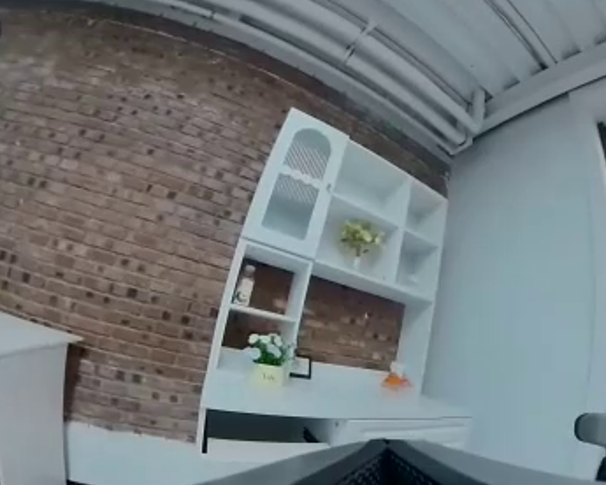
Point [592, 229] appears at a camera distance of 32 in.
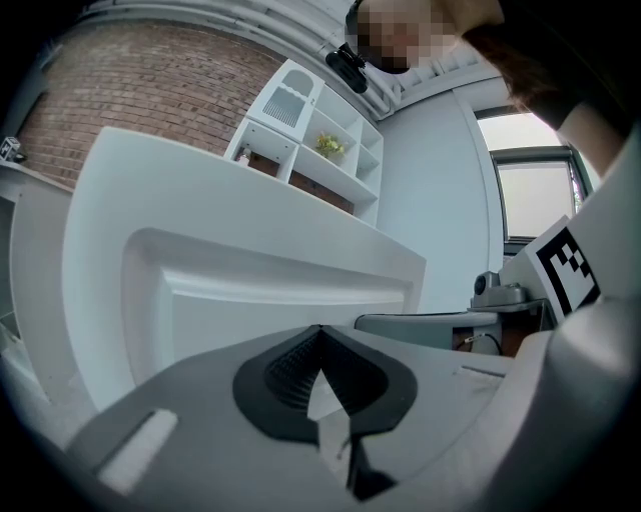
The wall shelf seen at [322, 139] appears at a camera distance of 34 in.
